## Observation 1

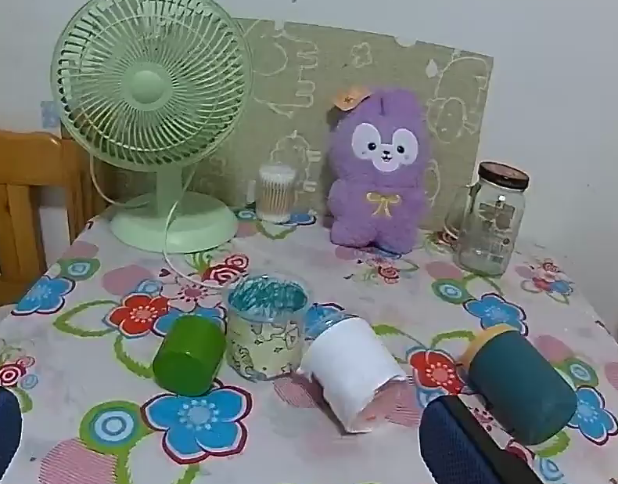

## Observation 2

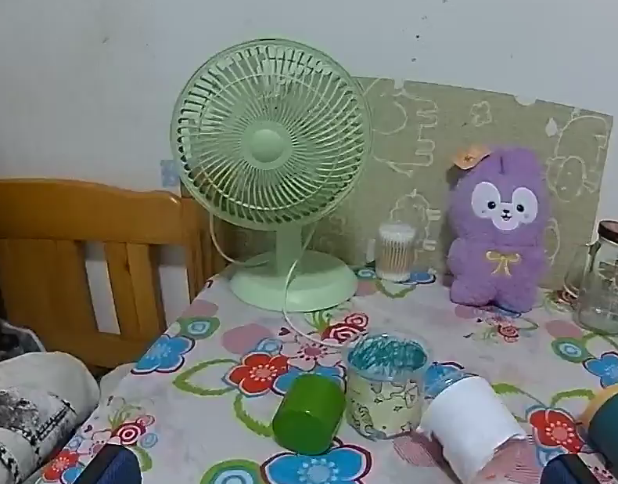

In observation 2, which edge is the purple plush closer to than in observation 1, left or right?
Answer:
Right
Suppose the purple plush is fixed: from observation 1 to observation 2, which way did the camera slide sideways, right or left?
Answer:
Left
